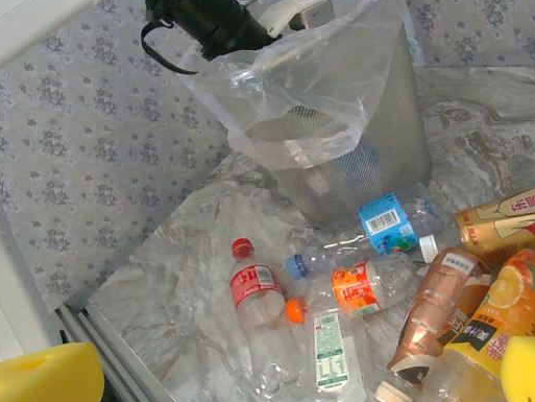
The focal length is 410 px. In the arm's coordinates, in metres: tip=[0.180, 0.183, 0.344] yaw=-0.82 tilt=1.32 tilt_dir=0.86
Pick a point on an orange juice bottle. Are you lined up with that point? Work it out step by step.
Orange juice bottle: pixel (505, 309)
Going straight down, the gripper lands: below the picture
Offset right in the picture: about 0.075 m
Offset up in the picture: about 0.156 m
Picture right, in the arm's axes = (cos(yaw), sin(yaw)) = (cos(-0.82), sin(-0.82)) = (0.682, -0.731)
Picture up, in the arm's axes = (-sin(yaw), cos(yaw)) = (0.731, 0.682)
Move = offset right * picture right + offset up * picture up = 0.075 * (0.682, -0.731) + 0.156 * (0.731, 0.682) = (0.165, 0.052) m
New position = tip + move = (0.180, 0.183) + (0.165, 0.052) = (0.345, 0.235) m
Length of the move = sqrt(0.165^2 + 0.052^2) = 0.173 m
Lined up (within 0.02 m)? 0.173 >= 0.02, so no
